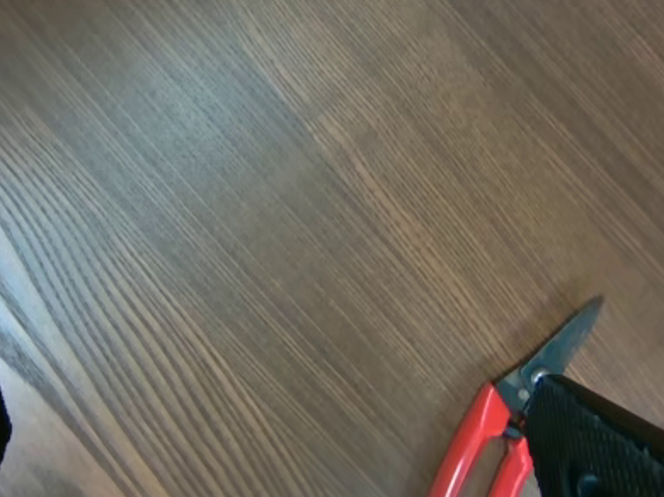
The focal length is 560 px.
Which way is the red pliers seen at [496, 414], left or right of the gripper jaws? right
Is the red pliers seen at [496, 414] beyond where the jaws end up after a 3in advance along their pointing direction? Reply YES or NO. YES
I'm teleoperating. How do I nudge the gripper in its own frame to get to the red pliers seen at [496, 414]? 4.9in right, 6.6in down, 6.0in forward
